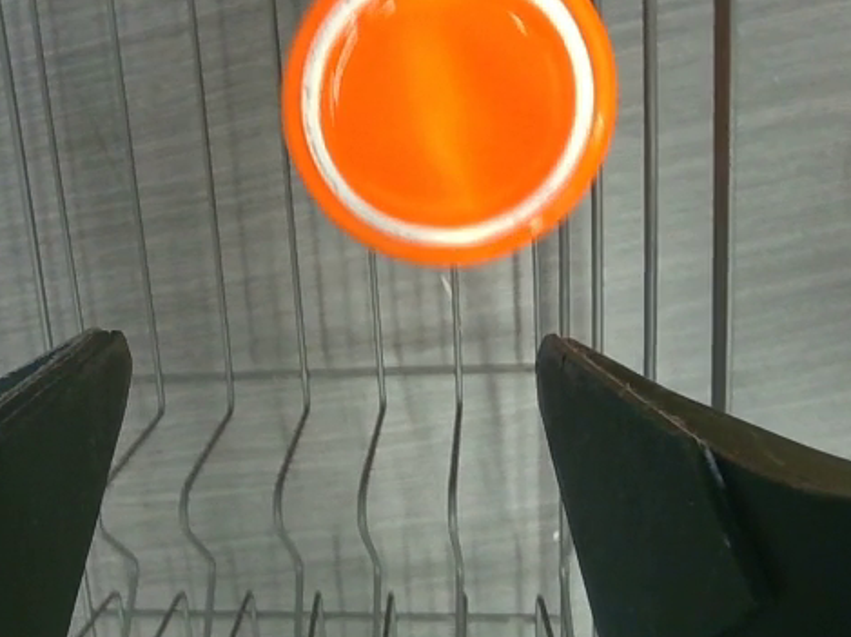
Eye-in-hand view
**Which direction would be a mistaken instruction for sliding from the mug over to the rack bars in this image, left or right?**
Right.

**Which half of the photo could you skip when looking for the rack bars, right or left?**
Right.

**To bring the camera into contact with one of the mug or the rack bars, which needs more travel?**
The rack bars.

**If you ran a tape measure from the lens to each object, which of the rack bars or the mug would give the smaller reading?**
The mug.

